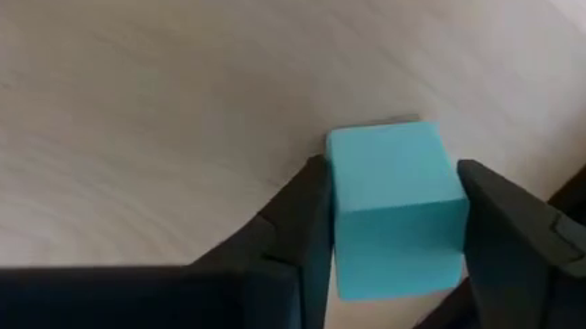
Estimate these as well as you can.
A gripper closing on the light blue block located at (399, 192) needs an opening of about 2.7 centimetres.
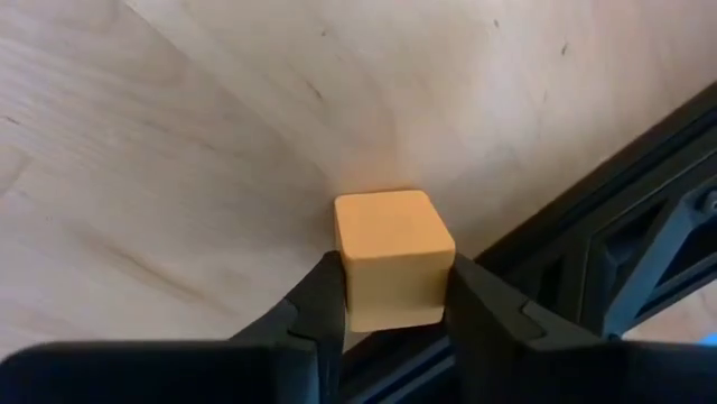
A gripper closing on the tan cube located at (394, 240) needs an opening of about 2.8 centimetres.
